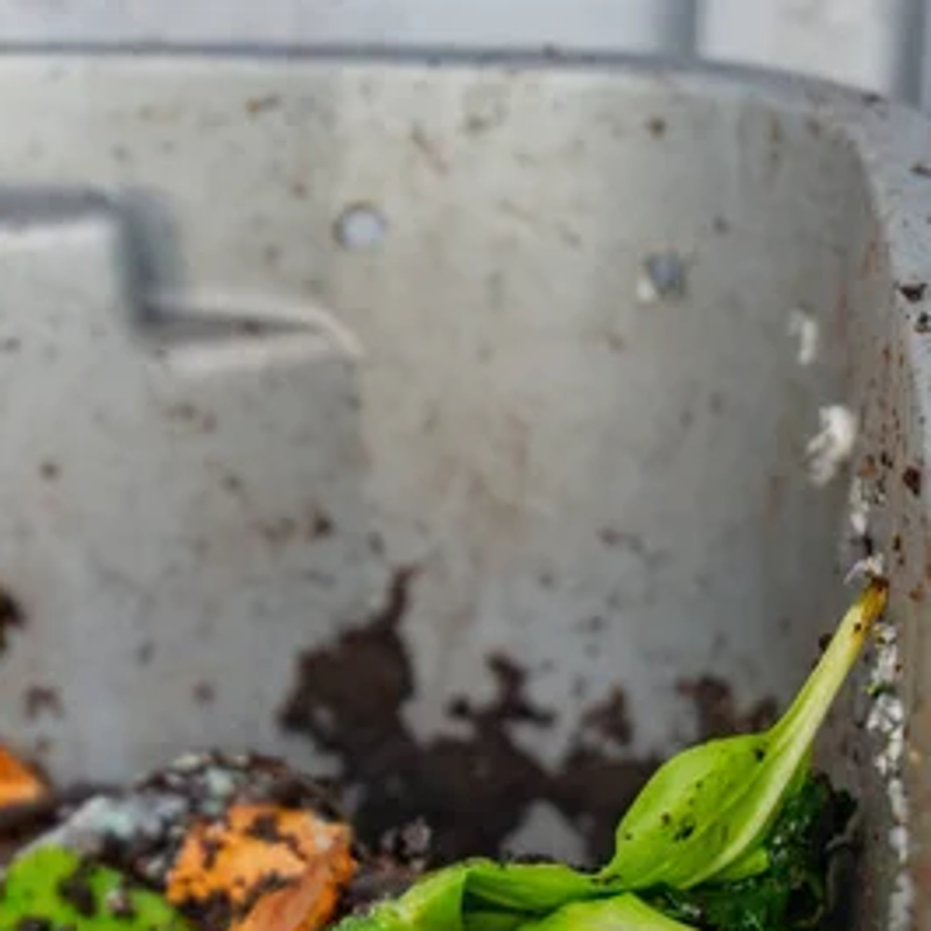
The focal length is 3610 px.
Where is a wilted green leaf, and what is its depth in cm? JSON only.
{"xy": [733, 785], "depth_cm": 51.6}
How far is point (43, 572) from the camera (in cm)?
67.1
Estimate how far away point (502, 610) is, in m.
0.669
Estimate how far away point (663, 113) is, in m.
0.639
